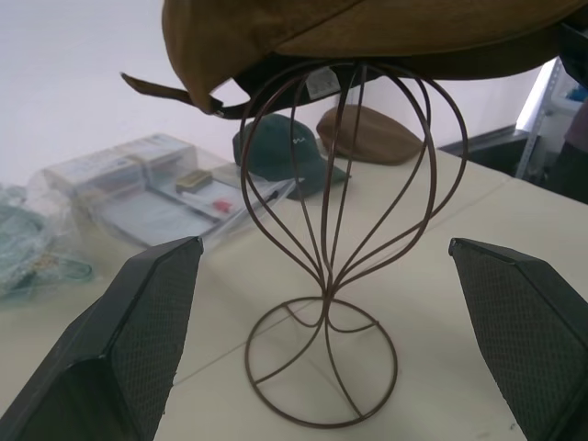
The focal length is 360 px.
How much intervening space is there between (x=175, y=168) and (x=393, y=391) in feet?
1.60

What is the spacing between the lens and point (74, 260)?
0.45 metres

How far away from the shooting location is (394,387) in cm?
34.5

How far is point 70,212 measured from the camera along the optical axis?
511 mm

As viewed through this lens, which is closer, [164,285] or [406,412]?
[164,285]

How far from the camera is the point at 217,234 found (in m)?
0.51

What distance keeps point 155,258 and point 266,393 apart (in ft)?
0.99

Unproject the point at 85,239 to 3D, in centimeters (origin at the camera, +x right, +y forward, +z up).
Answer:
(-28.8, 49.9, -2.5)

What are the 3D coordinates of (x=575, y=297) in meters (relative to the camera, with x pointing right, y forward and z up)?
(0.053, 0.067, -0.014)

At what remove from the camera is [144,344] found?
6.6cm

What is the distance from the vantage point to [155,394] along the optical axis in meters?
0.07

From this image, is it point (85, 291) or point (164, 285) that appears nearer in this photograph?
point (164, 285)

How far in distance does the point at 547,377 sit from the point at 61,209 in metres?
0.58

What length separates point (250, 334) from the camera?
0.39 meters

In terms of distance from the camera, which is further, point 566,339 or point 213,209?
point 213,209

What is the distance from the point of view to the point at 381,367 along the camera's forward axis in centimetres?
36.2
